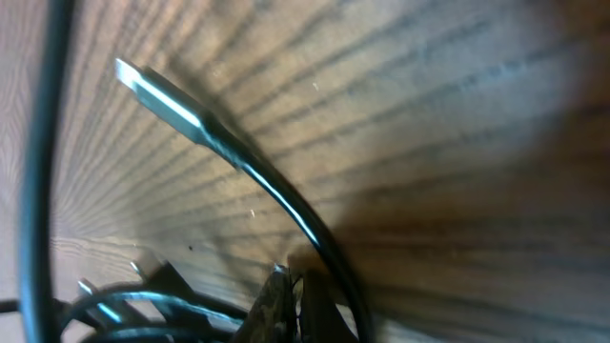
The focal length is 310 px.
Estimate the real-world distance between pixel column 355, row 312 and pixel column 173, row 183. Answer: Approx. 0.087 meters
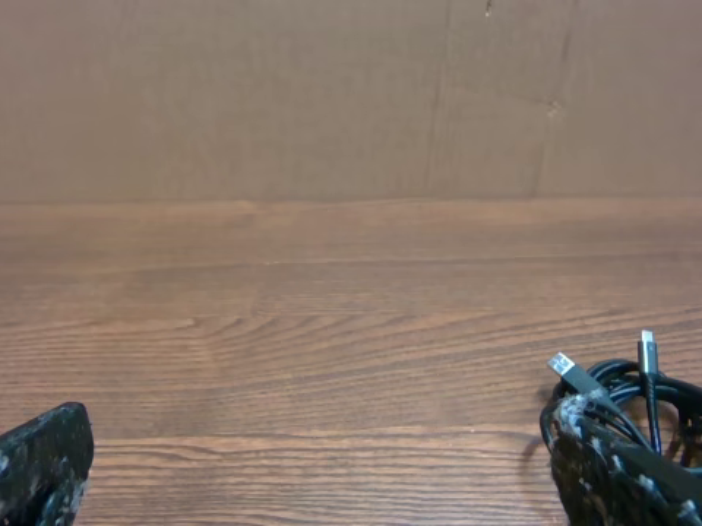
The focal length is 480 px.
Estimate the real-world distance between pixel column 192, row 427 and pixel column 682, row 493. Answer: Approx. 0.283 meters
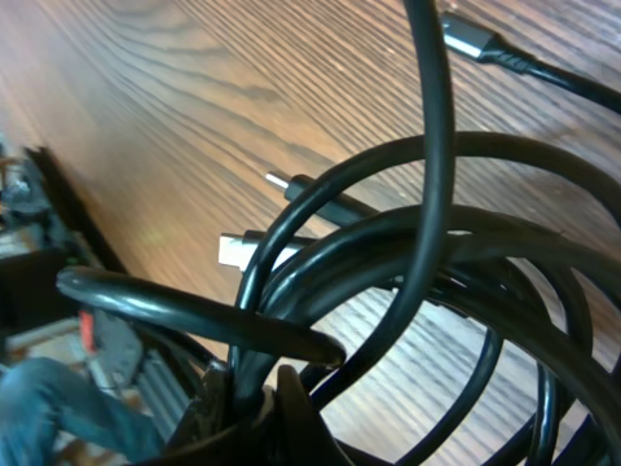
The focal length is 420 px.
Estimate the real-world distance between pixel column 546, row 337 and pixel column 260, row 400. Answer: Approx. 0.060 meters
